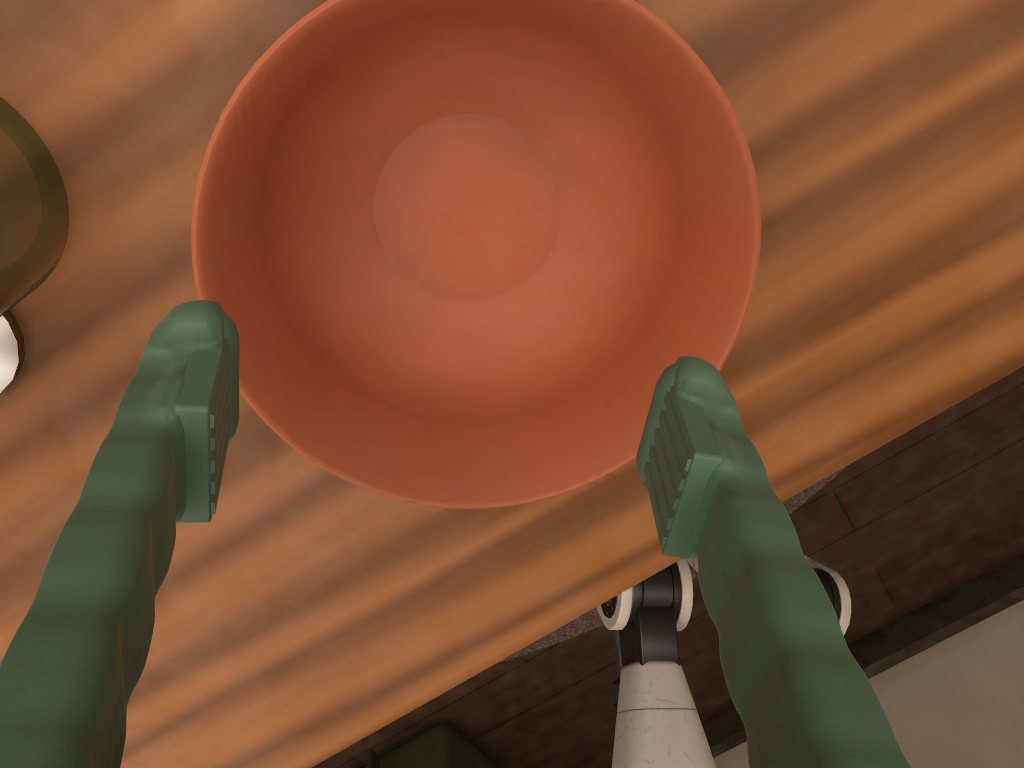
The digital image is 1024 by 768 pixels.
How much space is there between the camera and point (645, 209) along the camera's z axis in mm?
301

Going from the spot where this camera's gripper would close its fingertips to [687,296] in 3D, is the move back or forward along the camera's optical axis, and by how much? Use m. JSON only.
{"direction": "forward", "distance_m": 0.110}

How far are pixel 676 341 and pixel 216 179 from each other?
6.63 inches

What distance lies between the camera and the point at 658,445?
0.562 ft

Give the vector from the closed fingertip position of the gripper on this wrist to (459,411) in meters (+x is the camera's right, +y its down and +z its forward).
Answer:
(-0.008, 0.009, 0.143)

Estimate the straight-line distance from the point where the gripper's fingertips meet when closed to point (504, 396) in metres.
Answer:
0.15

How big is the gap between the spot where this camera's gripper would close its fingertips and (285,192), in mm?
143

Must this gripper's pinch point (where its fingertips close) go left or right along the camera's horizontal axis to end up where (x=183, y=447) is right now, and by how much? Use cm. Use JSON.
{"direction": "left", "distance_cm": 4.3}

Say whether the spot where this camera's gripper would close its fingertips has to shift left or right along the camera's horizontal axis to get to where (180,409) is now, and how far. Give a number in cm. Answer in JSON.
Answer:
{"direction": "left", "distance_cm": 4.3}

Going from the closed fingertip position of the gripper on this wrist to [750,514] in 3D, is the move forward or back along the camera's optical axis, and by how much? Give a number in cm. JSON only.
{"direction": "back", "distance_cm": 4.5}

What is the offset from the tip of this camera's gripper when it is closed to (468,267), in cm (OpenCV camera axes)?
(-0.5, -5.3, 15.0)

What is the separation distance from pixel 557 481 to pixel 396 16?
168 millimetres

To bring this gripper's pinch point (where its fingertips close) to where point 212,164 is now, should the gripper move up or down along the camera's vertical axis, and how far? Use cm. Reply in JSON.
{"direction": "up", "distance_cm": 6.6}

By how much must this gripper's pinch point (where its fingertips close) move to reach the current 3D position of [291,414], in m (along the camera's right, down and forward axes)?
(-0.063, 0.008, 0.089)

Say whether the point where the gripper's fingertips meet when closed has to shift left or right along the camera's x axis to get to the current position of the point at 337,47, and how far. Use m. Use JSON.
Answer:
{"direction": "left", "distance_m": 0.041}

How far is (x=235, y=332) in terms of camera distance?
0.523 feet

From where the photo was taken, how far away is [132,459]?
11.7cm

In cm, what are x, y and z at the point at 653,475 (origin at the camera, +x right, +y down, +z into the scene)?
(3.3, 2.1, 17.4)

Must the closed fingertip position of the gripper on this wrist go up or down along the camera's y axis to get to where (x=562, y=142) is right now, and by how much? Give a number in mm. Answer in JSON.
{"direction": "up", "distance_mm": 99}

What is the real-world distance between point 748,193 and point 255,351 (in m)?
0.17
